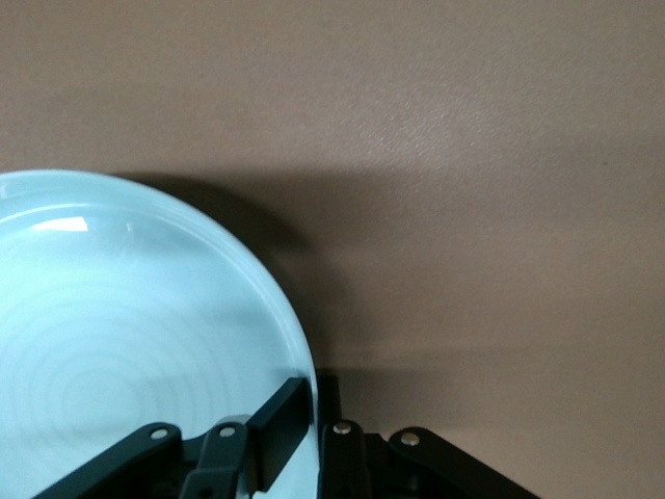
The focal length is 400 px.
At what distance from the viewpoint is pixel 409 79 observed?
0.14 meters

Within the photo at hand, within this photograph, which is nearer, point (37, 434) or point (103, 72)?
point (103, 72)

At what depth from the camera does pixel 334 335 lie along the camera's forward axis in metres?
0.16

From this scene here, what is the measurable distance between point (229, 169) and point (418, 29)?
0.08 metres

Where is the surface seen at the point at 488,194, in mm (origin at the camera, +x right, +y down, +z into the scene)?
(57, -21, 149)

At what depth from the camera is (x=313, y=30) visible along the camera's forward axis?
138 millimetres

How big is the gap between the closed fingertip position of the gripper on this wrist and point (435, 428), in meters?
0.06

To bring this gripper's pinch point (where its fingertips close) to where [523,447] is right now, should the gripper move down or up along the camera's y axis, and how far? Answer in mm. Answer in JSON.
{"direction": "down", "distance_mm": 23}

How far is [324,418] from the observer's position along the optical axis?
0.13 metres

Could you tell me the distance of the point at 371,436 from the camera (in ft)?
0.41

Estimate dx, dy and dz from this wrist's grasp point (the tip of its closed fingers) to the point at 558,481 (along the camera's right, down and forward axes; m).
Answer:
(0.106, 0.039, 0.006)

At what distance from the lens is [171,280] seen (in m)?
0.15

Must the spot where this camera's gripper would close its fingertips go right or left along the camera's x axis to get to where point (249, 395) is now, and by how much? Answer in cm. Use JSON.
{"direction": "left", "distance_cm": 2.4}

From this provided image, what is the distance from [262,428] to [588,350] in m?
0.13

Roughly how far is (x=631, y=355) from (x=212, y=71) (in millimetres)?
194

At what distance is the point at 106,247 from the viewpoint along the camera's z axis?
0.486 feet

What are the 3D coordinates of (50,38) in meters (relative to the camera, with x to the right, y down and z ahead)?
(-0.099, -0.074, 0.138)

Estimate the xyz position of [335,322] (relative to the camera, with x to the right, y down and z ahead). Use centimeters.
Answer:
(0.0, 2.8, 15.8)

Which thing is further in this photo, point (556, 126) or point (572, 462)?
point (572, 462)

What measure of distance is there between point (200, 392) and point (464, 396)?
4.23 inches

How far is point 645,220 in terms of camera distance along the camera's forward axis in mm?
150

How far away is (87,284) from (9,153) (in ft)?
0.18

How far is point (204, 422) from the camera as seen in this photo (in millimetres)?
164
